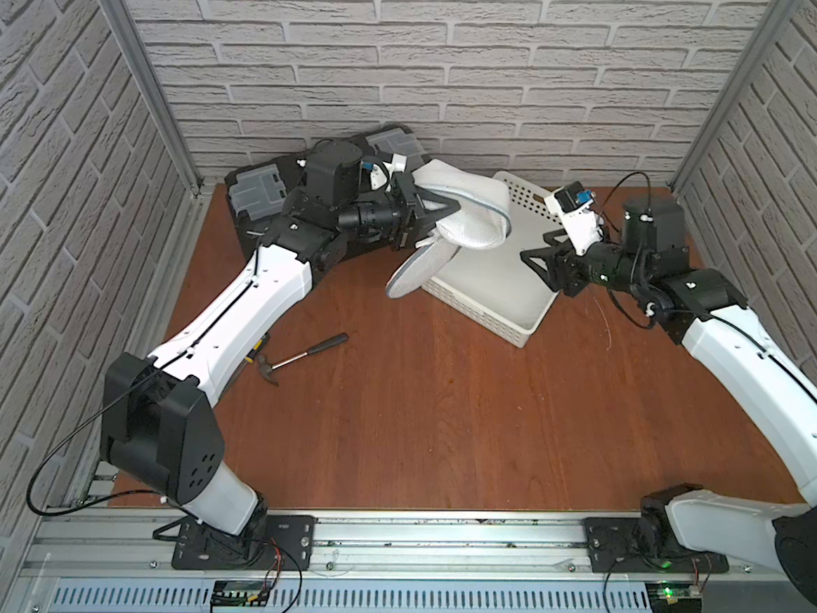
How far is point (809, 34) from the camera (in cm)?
86.9
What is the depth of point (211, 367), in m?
0.46
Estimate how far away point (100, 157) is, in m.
0.90
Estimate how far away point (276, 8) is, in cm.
93.8
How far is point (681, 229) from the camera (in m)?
0.58
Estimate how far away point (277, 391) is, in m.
0.91
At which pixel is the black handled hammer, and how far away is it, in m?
(265, 364), 0.927 m
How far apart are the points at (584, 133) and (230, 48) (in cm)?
78.3
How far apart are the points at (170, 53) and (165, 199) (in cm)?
32.3
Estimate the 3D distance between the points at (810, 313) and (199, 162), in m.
1.27
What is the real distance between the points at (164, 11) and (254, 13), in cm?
16.6
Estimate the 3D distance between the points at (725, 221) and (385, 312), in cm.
75.5
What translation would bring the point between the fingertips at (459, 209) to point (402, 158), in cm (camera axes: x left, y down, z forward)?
8.2, -7.6, 2.6
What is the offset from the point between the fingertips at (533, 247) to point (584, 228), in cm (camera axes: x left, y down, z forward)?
-4.2, -2.8, -10.7
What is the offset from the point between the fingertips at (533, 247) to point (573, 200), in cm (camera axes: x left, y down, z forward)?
-2.3, -6.3, -12.2
